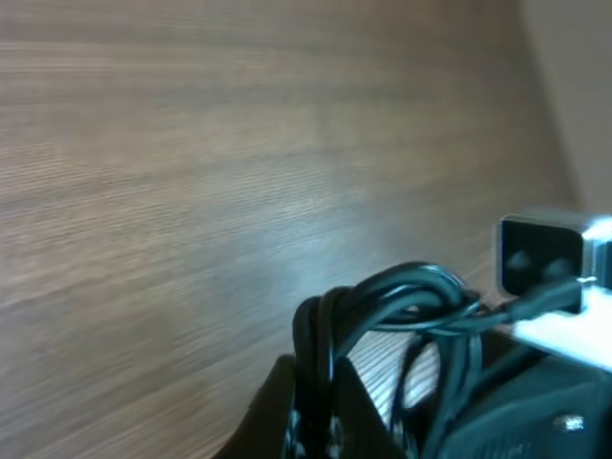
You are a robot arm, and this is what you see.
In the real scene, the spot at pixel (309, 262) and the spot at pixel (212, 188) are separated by 10.1cm, point to point.
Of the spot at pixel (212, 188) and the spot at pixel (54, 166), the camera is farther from the spot at pixel (212, 188).
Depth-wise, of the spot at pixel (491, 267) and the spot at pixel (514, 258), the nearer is the spot at pixel (514, 258).
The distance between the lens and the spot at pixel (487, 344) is 17.8cm.
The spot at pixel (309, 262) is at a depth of 35.1cm.
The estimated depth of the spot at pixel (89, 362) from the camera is 24.2cm.
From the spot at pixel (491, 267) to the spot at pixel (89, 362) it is 46.1cm.
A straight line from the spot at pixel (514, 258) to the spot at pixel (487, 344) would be 4.3cm long.
